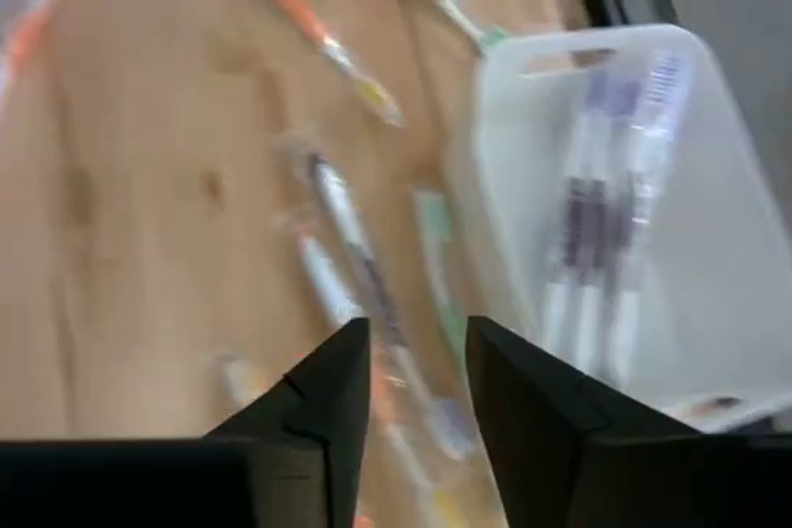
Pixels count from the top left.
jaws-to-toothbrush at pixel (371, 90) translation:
left by 1 inch; up by 2 inches; forward by 8 inches
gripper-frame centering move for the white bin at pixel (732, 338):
right by 7 inches; down by 3 inches
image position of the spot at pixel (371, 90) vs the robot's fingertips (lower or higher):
higher
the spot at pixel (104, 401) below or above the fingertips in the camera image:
below
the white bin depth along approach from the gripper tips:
5 inches
